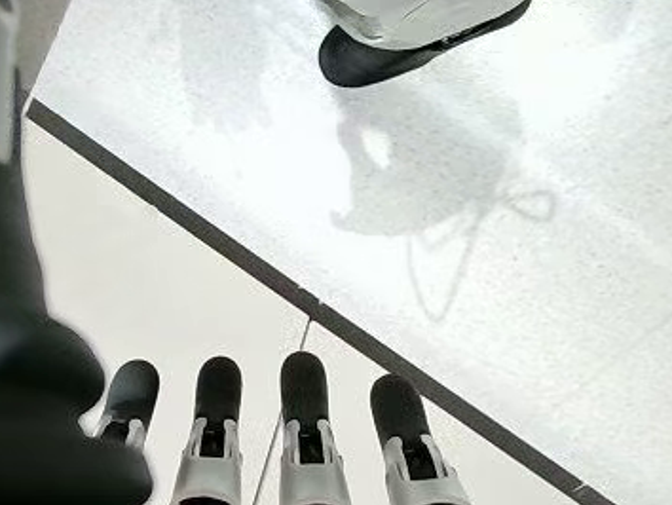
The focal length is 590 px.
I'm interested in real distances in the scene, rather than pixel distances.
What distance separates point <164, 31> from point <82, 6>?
approx. 0.090 meters
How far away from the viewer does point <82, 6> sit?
approx. 0.595 meters
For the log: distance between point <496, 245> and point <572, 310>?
approx. 0.101 meters
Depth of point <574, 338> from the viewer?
approx. 0.671 meters
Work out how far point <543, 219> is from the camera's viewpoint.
approx. 0.635 meters
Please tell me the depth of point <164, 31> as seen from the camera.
approx. 0.597 meters
